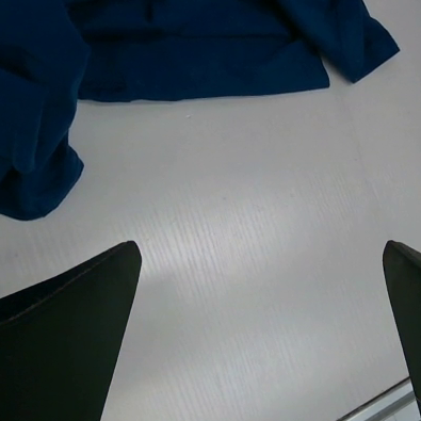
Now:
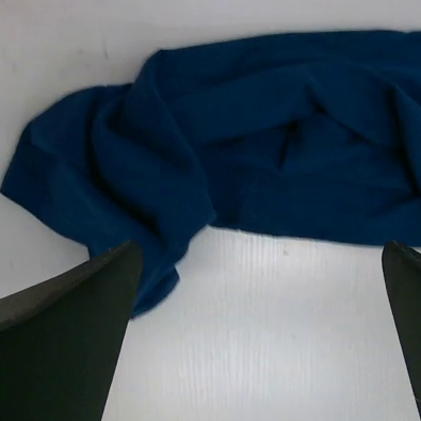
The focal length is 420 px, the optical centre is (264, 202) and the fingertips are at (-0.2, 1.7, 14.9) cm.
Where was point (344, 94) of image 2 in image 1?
out of view
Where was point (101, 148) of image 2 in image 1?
out of view
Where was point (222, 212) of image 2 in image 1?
[107, 83]
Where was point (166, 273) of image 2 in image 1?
[59, 141]
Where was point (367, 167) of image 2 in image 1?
[239, 16]
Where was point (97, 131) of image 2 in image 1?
out of view
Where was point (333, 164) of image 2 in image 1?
[205, 17]
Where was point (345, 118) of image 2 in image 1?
out of view
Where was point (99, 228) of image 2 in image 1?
out of view
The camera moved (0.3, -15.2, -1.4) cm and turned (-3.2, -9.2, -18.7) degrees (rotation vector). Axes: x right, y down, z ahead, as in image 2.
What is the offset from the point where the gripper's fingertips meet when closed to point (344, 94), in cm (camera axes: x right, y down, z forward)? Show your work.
In image 1: out of view, so can't triangulate
Estimated depth ≈ 36.8 cm
Right of the camera ≈ 7.1 cm
Down from the camera ≈ -9.6 cm
Offset = (right, down, depth) - fingertips = (7.1, -9.6, 36.8) - (-0.2, 1.7, 14.9) = (7.3, -11.3, 21.9) cm
Between the fingers? no
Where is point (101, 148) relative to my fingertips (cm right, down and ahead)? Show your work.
In image 1: out of view, so can't triangulate
Estimated depth ≈ 28.7 cm
Right of the camera = (x - centre x) * depth / focal length = (101 - 264) * 28.7 / 420 = -11.1 cm
Down from the camera = (y - centre y) * depth / focal length = (148 - 202) * 28.7 / 420 = -3.7 cm
Offset = (right, down, depth) - fingertips = (-11.1, -3.7, 28.7) - (-0.2, 1.7, 14.9) = (-10.9, -5.4, 13.8) cm
Between the fingers? no
